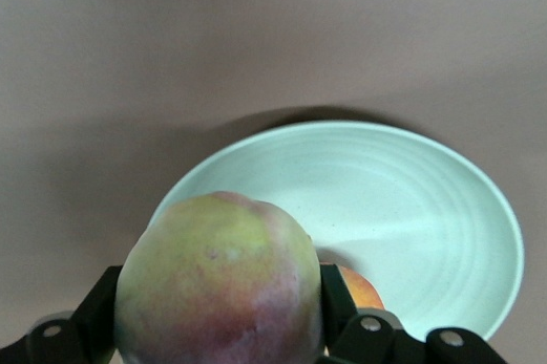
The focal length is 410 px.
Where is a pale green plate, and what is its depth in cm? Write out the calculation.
Location: (391, 205)
Opposite edges: (225, 147), (520, 282)
Span in pixels = sqrt((520 - 225)**2 + (282 - 147)**2) = 324 px
Actual span ~ 18.2 cm
Depth = focal length * actual span / span in pixels = 410 * 18.2 / 324 = 23.0 cm
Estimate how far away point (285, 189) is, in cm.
23.3
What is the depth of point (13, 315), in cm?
30.1
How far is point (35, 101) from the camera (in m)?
0.222
